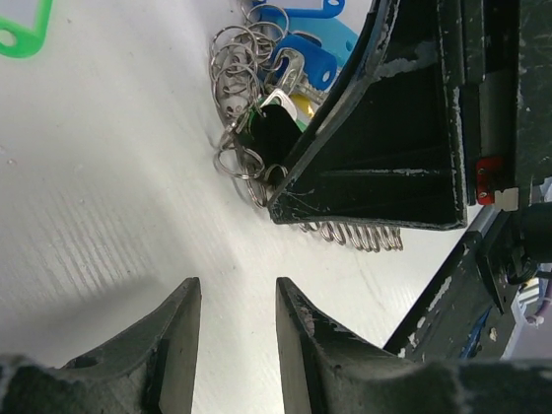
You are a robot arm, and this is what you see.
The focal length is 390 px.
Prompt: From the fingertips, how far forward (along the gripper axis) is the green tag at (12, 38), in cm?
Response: 5.5 cm in the pointing direction.

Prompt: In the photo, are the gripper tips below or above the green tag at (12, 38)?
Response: The gripper tips appear below the green tag at (12, 38) in the photo.

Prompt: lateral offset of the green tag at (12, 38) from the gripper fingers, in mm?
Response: 76 mm to the left to line up with the green tag at (12, 38).

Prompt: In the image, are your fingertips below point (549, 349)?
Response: No.

